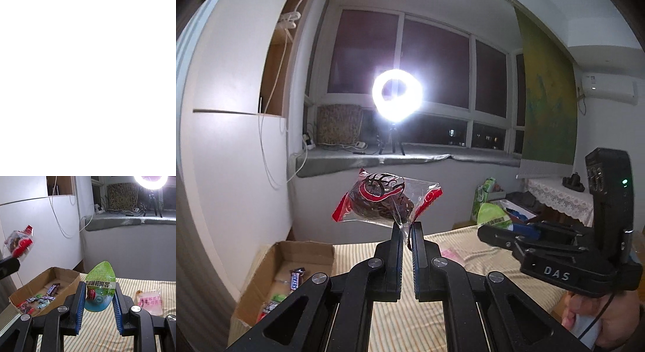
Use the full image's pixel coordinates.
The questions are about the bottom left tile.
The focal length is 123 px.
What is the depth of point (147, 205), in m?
1.23
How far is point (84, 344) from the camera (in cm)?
24.4
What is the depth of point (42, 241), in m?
0.59
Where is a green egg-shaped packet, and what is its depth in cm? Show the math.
Location: (99, 287)
Opposite edges: (86, 286), (115, 287)
Size in the image = √((115 - 86)² + (287 - 286)²) = 29 px
Actual size ≈ 2.6 cm
Depth = focal length × actual size / size in the image = 123 × 2.6 / 29 = 11.0 cm
